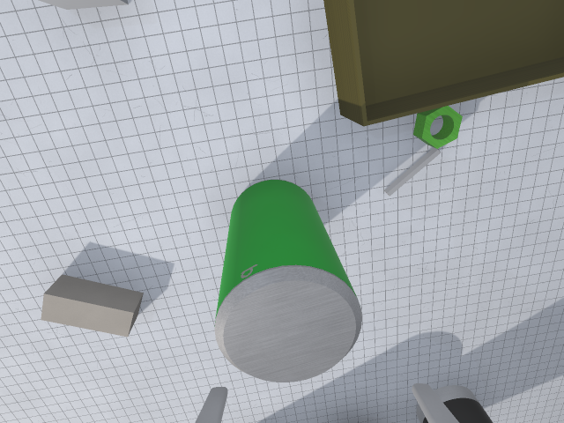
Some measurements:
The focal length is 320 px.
Q: Please estimate how far the block at pixel (91, 305) lies from the nut at pixel (445, 130). (Unit: millimetres) Number only.
A: 290
Q: Of the two, the nut at pixel (445, 130) and point (404, 234), which one is farther back?
A: point (404, 234)
Q: Is the camera more than 800 millimetres away from point (470, 382)? Reply YES or NO.
A: NO
Q: I want the one farther from the camera, the can at pixel (283, 288) or point (122, 200).
A: point (122, 200)
Q: Which has the larger distance to the camera, point (19, 123) or the block at pixel (91, 305)?
A: block at pixel (91, 305)
Q: For the log: distance between the can at pixel (283, 288) and point (93, 332)? (Unit: millimetres) Number only.
A: 237
